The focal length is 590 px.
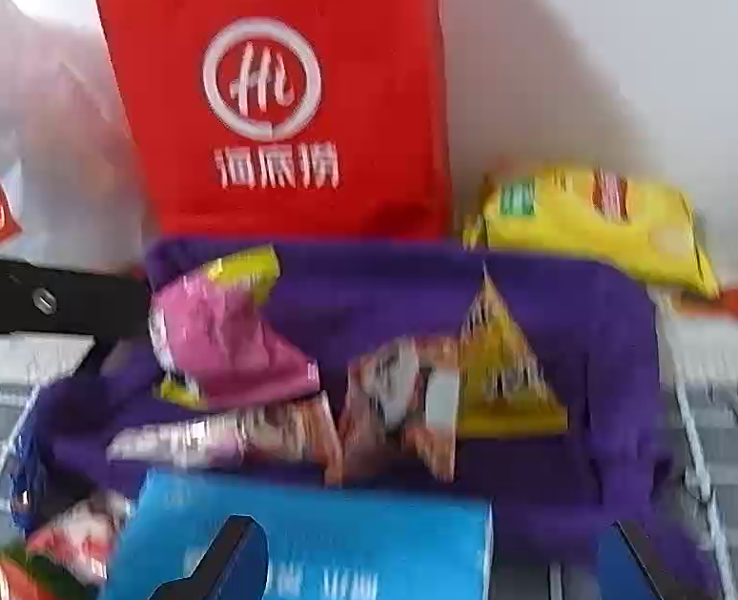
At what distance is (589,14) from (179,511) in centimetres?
45.1

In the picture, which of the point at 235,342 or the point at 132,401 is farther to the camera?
the point at 132,401

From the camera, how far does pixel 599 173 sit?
44.3 cm

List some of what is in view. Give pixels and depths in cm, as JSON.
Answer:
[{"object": "yellow packet", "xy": [503, 366], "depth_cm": 29.6}, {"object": "pink packet", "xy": [222, 338], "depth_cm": 31.8}, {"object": "purple fabric basket", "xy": [575, 319], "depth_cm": 35.9}, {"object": "blue box", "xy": [327, 586], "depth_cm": 19.2}, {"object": "red paper bag", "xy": [289, 90], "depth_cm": 36.9}]

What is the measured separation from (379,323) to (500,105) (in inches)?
8.98

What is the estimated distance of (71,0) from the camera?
0.47 metres

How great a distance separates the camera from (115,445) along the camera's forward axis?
287 mm

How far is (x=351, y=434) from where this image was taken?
292 millimetres

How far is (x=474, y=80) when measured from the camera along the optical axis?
1.536ft

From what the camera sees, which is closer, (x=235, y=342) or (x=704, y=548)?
(x=704, y=548)

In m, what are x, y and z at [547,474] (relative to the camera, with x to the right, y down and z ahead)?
(0.090, 0.087, 0.277)

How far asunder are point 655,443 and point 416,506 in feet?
0.39

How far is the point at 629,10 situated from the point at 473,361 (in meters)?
0.33

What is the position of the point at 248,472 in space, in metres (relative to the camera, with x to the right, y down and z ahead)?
(-0.064, 0.088, 0.293)

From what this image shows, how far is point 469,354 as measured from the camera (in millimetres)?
306

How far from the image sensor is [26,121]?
378 millimetres

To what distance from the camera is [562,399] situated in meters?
0.31

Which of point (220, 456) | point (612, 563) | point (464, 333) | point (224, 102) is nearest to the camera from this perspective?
point (612, 563)
